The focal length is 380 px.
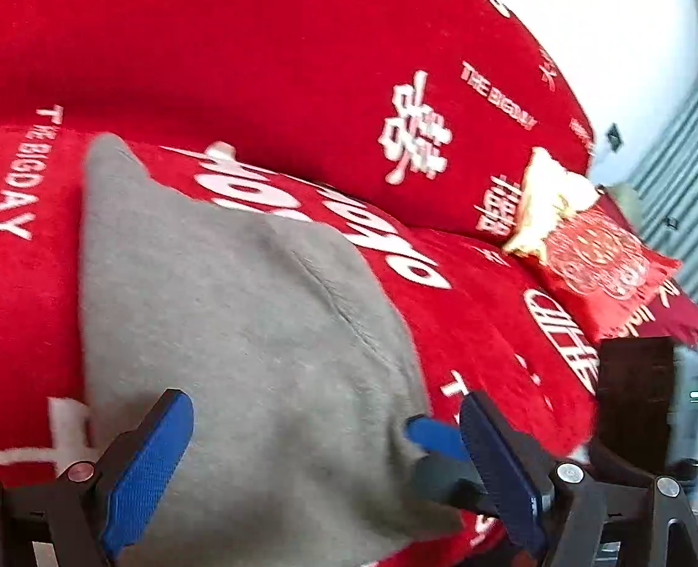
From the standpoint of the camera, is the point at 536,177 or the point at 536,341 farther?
the point at 536,177

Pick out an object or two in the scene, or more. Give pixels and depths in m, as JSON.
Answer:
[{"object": "grey knitted garment", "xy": [248, 338], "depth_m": 0.187}, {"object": "red embroidered cushion", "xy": [600, 264], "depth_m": 0.841}]

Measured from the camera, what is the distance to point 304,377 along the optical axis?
0.192 metres

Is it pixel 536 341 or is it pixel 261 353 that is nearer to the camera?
pixel 261 353

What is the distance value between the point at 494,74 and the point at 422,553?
33.05 inches

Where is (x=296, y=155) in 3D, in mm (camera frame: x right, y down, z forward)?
(-75, -188, 530)

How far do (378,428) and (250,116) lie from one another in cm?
41.6

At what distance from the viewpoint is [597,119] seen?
4.418ft

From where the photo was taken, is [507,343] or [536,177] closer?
[507,343]

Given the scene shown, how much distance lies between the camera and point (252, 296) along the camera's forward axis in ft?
0.674

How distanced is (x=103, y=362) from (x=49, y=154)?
300mm

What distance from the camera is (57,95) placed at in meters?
0.314

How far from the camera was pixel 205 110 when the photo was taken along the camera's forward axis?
1.379 ft

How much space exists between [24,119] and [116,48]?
14.9 centimetres

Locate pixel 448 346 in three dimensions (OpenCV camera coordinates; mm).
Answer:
(107, 67, 394)

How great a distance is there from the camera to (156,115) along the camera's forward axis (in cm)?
40.1

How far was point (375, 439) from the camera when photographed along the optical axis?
0.196m

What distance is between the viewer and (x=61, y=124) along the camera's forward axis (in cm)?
34.6
